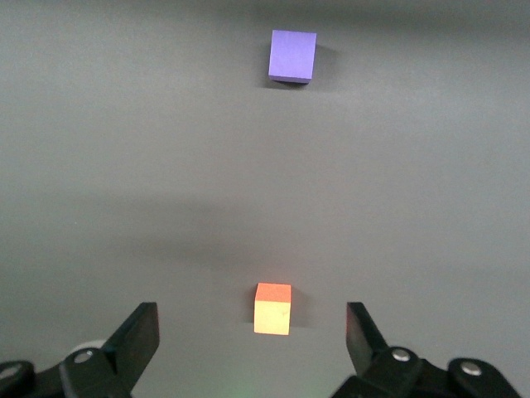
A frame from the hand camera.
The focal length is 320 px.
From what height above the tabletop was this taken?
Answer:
53.9 centimetres
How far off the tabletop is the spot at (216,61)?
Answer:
0.0 centimetres
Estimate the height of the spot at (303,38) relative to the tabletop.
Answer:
5.7 centimetres
